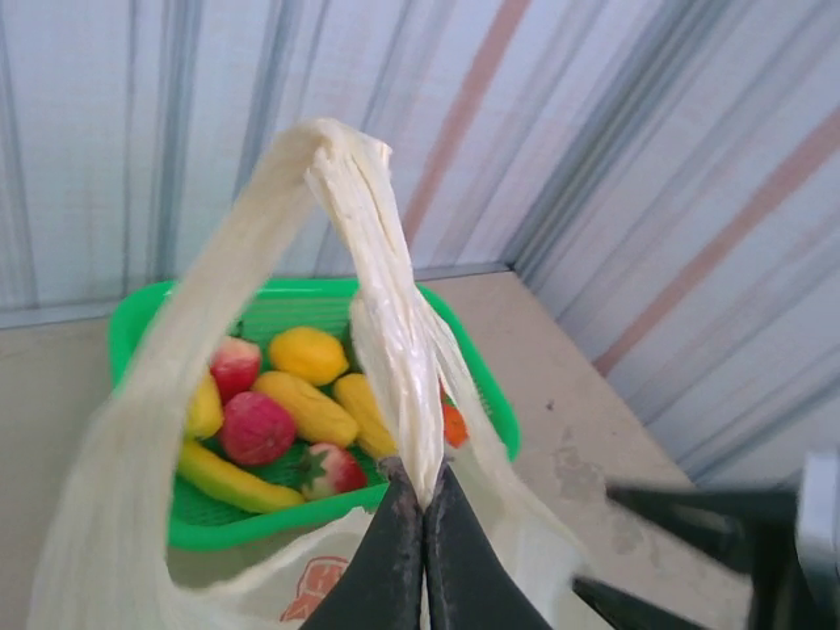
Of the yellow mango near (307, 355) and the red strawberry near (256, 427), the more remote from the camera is the yellow mango.
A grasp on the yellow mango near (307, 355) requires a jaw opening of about 2 inches.
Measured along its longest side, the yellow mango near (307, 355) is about 3 inches.
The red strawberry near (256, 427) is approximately 3 inches in width.
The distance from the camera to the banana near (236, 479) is 18 inches.
